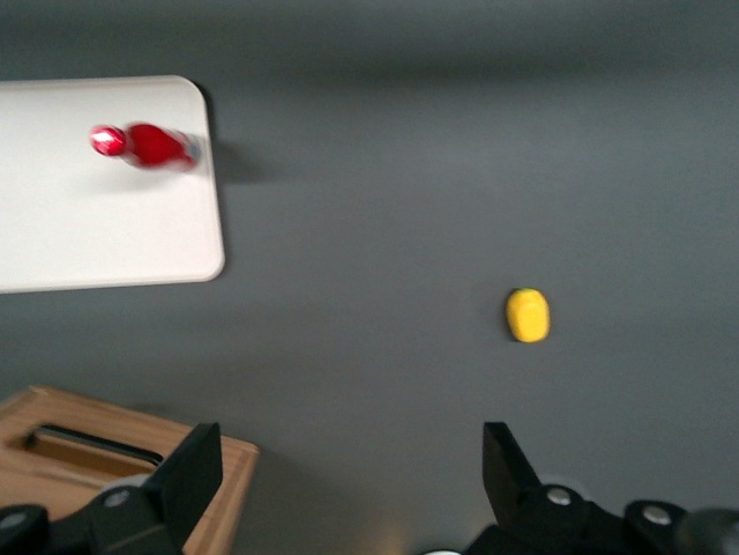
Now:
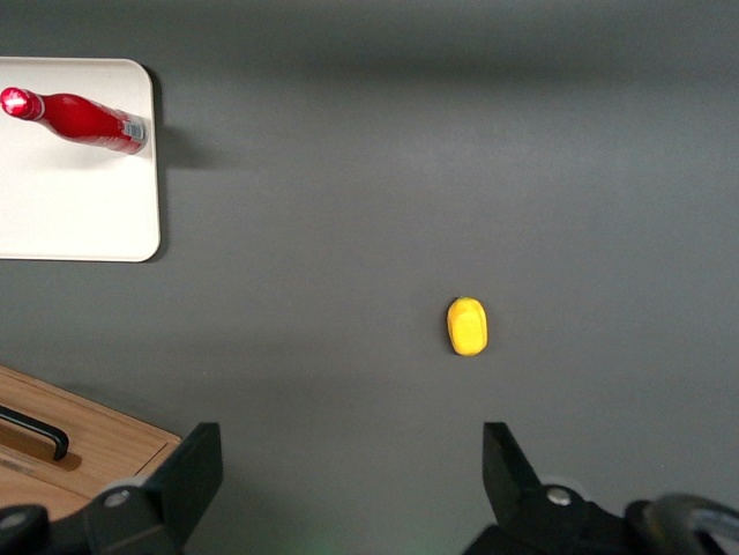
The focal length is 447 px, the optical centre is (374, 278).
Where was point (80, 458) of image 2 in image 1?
hidden
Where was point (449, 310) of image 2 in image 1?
[510, 301]
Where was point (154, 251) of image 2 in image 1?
[220, 269]
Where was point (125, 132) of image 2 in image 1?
[187, 153]
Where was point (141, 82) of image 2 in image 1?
[193, 99]
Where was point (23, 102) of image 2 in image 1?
[113, 139]
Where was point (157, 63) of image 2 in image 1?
[205, 78]
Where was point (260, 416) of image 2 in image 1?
[332, 417]
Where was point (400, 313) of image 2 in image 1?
[461, 308]
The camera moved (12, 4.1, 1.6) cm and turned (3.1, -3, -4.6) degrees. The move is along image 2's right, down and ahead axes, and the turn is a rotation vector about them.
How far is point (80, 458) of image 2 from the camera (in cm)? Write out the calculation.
In image 1: hidden, so can't triangulate
Depth by eye ≈ 54.6 cm
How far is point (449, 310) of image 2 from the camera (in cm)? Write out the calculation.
In image 1: (510, 301)
Lens distortion: small
Corrected for the turn = (510, 301) rotated by (-3.1, 3, 4.6) degrees = (533, 338)
Parallax in x = 533 − 449 = 84 px
Pixels from centre = 533 − 374 = 159 px
Depth = (focal length × move right − pixels from centre × move ahead) / parallax = (447 × 12 − 159 × 1.6) / 84 = (5364 − 254.4) / 84 = 5109.6 / 84 = 60.8 cm
